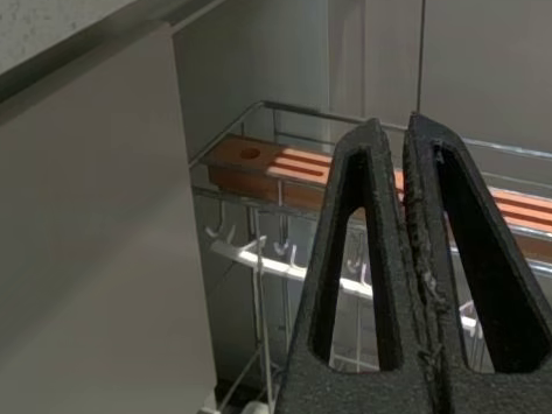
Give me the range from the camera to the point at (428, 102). The camera is 82.5 centimeters from the point at (428, 102).
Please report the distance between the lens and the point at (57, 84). 40.7 centimeters, roughly.
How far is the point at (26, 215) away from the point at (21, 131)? It's about 4.5 centimeters.
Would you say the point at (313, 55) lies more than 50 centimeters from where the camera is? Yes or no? Yes.
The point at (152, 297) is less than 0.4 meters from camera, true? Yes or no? No.
